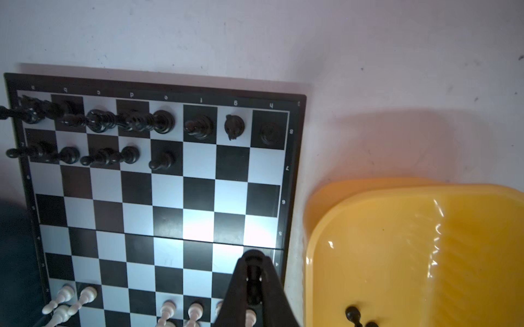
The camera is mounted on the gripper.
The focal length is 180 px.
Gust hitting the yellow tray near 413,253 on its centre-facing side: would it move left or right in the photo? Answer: Right.
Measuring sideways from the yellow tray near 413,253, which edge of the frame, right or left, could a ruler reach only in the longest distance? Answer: Left.
